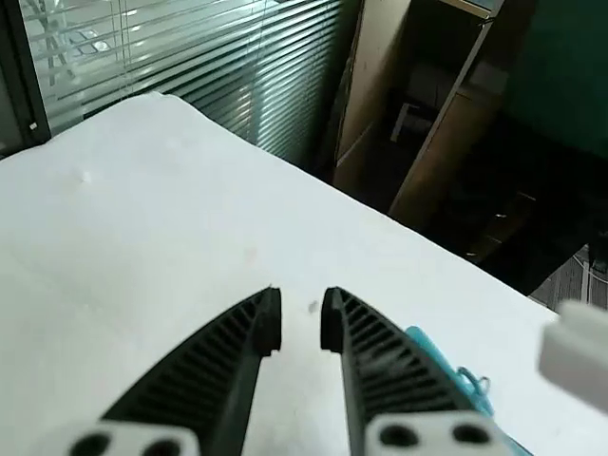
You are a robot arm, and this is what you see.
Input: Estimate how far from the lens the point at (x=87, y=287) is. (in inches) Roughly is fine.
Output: About 17 in.
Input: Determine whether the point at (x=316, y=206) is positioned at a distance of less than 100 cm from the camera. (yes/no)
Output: Yes
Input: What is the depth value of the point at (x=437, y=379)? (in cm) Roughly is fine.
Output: Close to 10 cm.
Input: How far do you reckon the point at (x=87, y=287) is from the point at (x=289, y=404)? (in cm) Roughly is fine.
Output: ~22 cm
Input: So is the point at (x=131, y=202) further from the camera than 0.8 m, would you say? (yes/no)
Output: No
